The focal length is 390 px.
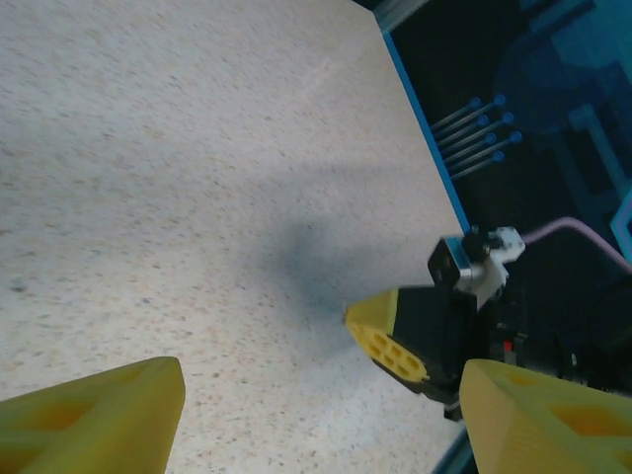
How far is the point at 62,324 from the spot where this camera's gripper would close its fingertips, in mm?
203

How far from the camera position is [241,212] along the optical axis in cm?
35.1

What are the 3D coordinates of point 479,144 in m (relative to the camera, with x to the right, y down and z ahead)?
(0.308, -0.173, 0.720)

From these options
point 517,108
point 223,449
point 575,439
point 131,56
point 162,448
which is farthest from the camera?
point 517,108

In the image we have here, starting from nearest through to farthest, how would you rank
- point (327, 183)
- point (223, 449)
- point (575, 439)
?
1. point (575, 439)
2. point (223, 449)
3. point (327, 183)

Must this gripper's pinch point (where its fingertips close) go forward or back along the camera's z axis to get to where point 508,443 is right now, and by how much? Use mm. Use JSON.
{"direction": "back", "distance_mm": 21}

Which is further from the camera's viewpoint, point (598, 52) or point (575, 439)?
point (598, 52)

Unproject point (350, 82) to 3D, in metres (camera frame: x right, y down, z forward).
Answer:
(0.052, -0.236, 0.588)

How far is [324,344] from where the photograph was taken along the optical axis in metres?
0.367

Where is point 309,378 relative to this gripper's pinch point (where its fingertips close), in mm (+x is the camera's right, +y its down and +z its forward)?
(-7, 92, 248)

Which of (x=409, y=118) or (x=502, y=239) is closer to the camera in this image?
(x=502, y=239)

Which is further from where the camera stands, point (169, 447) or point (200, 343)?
point (200, 343)

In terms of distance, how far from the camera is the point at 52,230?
0.239 m

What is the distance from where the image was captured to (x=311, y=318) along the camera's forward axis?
36.7cm

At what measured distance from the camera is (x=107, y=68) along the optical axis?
0.304 meters

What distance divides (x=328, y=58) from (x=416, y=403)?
0.479m

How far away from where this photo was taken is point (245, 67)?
424 mm

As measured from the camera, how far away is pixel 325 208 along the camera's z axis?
0.439m

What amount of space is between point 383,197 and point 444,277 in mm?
244

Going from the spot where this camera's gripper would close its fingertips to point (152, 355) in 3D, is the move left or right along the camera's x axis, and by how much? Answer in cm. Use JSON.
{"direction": "left", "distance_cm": 11.0}

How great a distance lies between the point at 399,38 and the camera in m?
0.800

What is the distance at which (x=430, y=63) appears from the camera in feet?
2.511

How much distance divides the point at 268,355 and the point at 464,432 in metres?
0.313

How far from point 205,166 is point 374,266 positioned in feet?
0.765

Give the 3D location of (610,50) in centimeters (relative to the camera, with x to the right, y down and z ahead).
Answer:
(45.0, -28.4, 58.2)

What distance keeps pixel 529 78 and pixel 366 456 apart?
0.648 metres

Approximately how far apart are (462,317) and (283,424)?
0.165 meters
